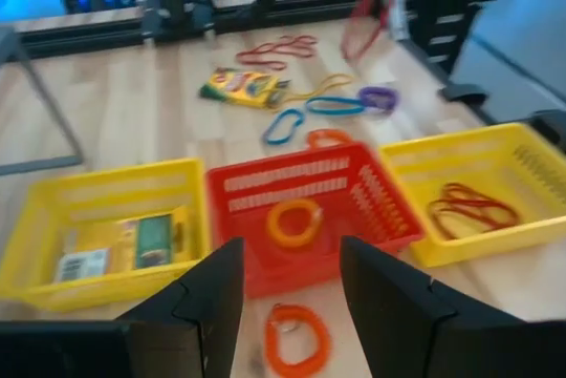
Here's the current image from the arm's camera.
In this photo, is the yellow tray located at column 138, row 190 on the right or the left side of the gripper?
left
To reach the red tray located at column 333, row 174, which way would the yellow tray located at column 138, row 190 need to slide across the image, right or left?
right
